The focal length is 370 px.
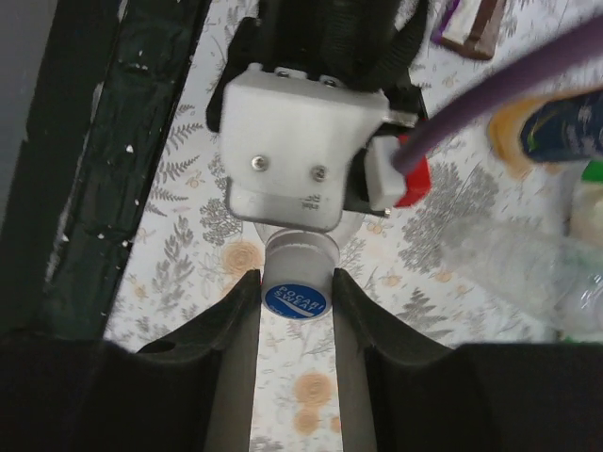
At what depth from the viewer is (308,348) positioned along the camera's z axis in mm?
408

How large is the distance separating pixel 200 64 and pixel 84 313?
280 mm

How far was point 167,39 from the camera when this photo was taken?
13.53 inches

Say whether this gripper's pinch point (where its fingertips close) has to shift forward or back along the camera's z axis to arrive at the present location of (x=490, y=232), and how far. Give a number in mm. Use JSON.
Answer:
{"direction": "forward", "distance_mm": 175}

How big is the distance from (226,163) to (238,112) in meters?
0.017

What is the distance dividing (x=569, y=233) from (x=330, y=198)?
39.8 cm

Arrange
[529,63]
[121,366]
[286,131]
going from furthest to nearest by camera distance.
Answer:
[286,131]
[529,63]
[121,366]

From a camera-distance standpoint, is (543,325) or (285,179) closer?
(285,179)

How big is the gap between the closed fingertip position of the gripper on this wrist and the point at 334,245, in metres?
0.021

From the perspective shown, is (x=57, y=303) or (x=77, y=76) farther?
(x=57, y=303)

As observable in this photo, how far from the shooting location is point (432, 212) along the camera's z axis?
391mm

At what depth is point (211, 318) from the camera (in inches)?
3.63

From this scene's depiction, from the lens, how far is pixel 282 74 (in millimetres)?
159

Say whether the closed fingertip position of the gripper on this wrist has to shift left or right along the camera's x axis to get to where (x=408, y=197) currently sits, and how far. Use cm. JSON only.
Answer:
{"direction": "right", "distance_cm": 3.2}

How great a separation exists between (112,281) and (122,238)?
4.7 centimetres

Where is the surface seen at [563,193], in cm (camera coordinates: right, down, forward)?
(28.5, -4.0, 39.9)

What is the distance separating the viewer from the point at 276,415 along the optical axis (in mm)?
80

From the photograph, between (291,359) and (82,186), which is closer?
(82,186)

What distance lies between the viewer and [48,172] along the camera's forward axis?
35.5 cm

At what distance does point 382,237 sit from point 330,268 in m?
0.255

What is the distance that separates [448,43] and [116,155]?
13.38 inches

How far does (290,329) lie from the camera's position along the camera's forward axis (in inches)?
15.77

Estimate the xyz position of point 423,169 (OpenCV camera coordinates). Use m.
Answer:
(0.034, -0.017, 0.104)

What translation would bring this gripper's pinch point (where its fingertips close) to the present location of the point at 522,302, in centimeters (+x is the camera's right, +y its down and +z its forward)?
(16.0, 3.3, 11.5)

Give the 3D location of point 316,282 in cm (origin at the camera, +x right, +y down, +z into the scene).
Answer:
(0.5, 1.8, 12.5)

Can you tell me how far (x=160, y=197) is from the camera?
36.7 centimetres

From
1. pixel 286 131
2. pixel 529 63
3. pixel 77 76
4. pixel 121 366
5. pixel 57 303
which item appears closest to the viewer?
pixel 121 366
